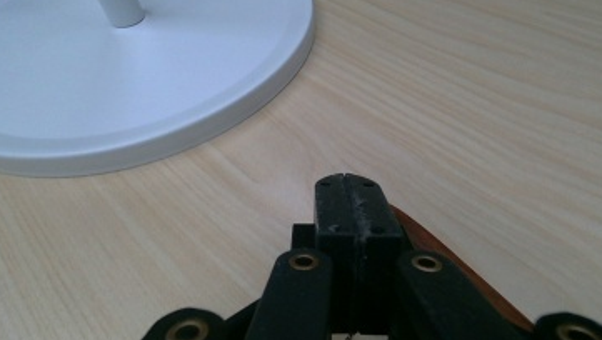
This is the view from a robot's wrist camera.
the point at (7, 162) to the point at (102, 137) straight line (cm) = 3.9
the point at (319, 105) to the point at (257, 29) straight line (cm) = 6.0
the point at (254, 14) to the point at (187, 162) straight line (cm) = 10.0
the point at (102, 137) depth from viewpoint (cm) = 15.0
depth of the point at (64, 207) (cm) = 14.3
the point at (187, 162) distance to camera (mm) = 153
